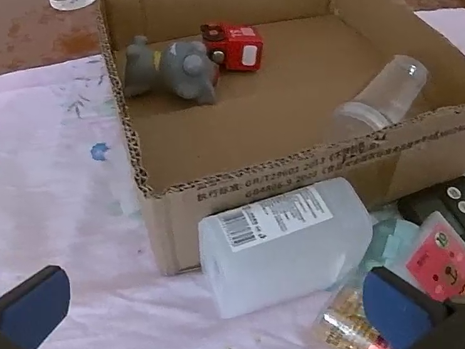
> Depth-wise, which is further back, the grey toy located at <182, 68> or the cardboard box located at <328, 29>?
cardboard box
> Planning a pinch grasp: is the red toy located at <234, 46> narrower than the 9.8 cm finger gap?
yes
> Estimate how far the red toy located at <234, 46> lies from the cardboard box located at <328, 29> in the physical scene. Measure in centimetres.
13.5
